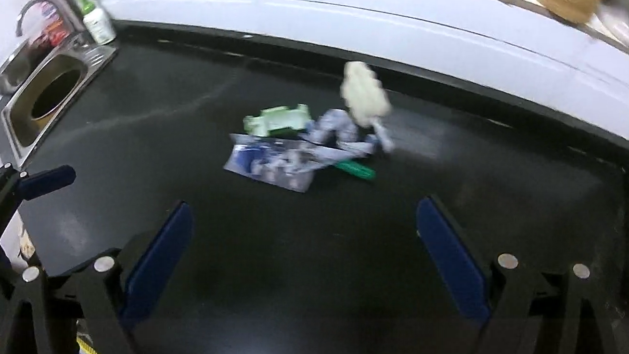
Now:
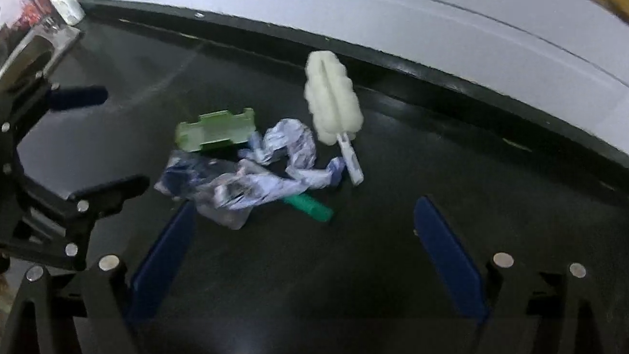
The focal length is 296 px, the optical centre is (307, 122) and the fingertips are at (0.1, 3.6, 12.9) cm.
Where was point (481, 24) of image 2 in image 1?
[465, 36]
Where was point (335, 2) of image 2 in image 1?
[363, 26]
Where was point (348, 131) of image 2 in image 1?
[380, 115]
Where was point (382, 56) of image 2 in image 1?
[397, 64]
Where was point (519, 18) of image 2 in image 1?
[489, 30]
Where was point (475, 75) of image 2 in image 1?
[463, 73]
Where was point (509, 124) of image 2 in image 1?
[492, 107]
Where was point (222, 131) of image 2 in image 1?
[282, 121]
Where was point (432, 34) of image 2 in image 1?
[433, 47]
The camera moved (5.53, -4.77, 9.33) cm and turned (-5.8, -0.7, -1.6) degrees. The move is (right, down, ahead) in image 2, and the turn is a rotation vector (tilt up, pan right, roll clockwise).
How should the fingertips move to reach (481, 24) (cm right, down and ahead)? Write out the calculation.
Match in image 1: (465, 36)
Lens distortion: large, but it has little effect on this depth
Corrected for the turn = (465, 36) rotated by (5.8, 0.7, 1.6) degrees = (478, 6)
Shift in y = 6 - 24 = -18 px
Pixels from centre = 6 - 122 = -116 px
Depth = (focal length * move down - pixels from centre * move ahead) / shift = (296 * (-4.77) - (-116) * 9.33) / (-18) = (-1411.92 - (-1082.28)) / (-18) = -329.64 / (-18) = 18.3 cm
Right of the camera ~ 12.9 cm
Down from the camera ~ -7.3 cm
From the fingertips = (right, down, depth) - fingertips = (12.9, -7.3, 18.3) - (0.1, 3.6, 12.9) = (12.8, -10.9, 5.4) cm
Between the fingers? no
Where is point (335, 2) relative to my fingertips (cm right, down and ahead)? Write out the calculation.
Match in image 1: (363, 26)
Lens distortion: too large to triangulate
Depth by eye ~ 25.5 cm
Right of the camera ~ 2.6 cm
Down from the camera ~ -11.0 cm
From the fingertips = (right, down, depth) - fingertips = (2.6, -11.0, 25.5) - (0.1, 3.6, 12.9) = (2.5, -14.6, 12.6) cm
Between the fingers? no
